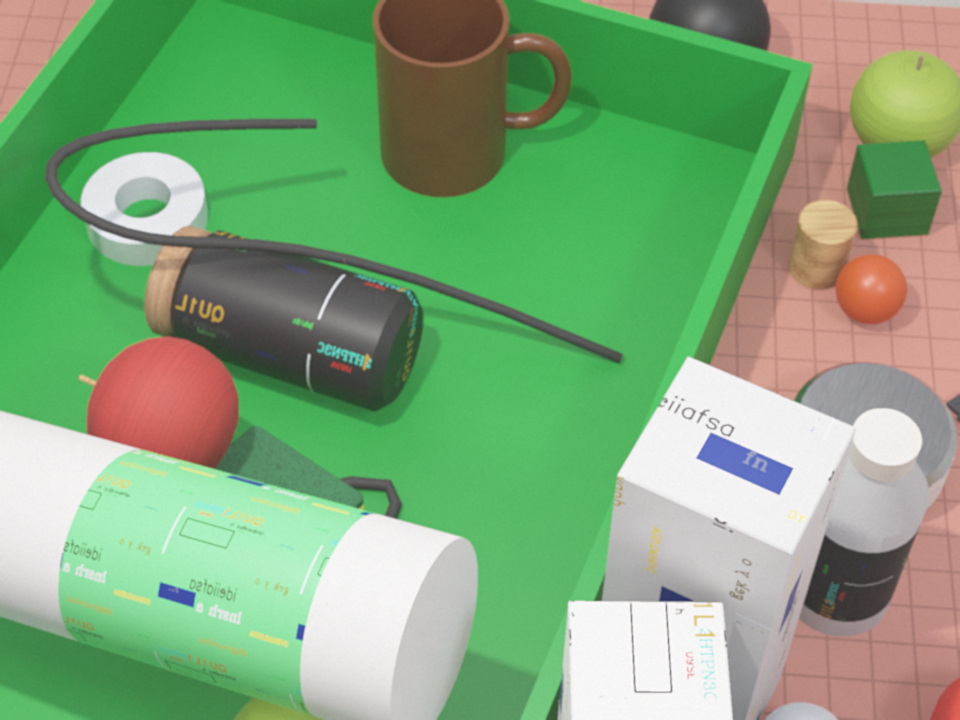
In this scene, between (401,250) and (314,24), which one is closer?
(401,250)

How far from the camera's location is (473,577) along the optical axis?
0.77 metres

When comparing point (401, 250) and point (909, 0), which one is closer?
point (401, 250)

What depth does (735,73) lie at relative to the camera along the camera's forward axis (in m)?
1.03

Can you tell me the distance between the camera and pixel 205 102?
1.09 metres

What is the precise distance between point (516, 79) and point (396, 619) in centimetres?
48.3

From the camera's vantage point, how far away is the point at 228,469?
893mm

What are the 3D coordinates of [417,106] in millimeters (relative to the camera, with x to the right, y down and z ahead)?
(-34, -140, 993)

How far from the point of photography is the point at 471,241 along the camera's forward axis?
1.03 meters

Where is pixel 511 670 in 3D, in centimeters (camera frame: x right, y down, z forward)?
(1.5, 14.9, 86.7)

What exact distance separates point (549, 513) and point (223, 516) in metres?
0.23

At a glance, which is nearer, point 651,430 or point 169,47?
point 651,430

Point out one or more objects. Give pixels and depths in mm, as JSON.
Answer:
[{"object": "ball", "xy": [871, 289], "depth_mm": 970}]

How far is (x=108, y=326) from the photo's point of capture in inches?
39.01

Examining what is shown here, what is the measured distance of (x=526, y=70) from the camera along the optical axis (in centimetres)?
109.2

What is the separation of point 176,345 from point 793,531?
1.089ft

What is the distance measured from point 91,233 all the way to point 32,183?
0.145 feet

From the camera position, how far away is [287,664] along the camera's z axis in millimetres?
723
